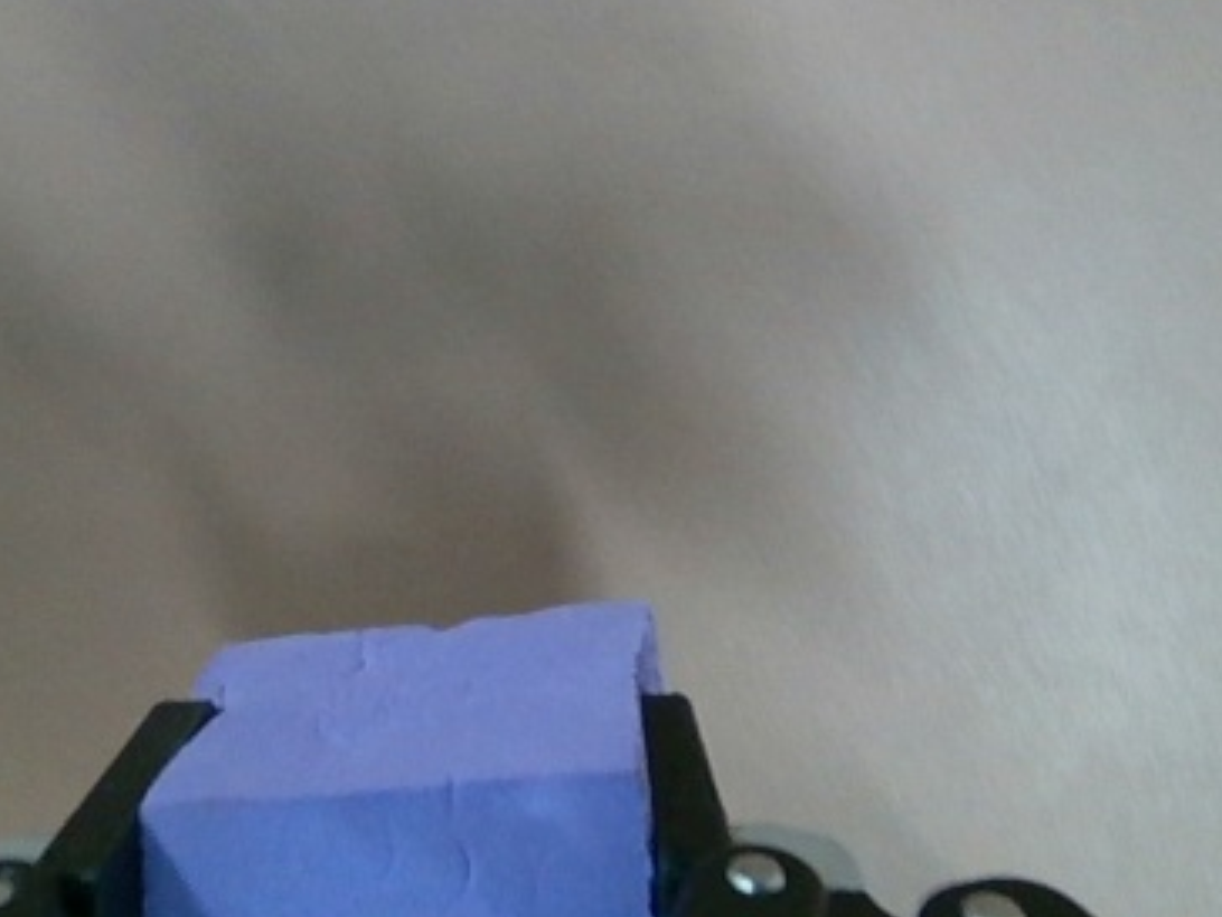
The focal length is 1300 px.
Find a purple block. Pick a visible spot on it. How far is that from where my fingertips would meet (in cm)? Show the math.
Where the fingertips would meet: pixel (419, 754), depth ≈ 16.4 cm
Purple block: pixel (404, 831), depth ≈ 12.3 cm
Ahead = object depth - fingertip depth = 12.3 - 16.4 = -4.1 cm
Right of the fingertips ≈ 0.1 cm
Down from the fingertips ≈ -0.8 cm
Total distance = √(ahead² + right² + down²) = √((-4.1)² + 0.1² + (-0.8)²) = 4.2 cm
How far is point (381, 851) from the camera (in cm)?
12.3
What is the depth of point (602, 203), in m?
0.25
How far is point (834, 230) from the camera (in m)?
0.24
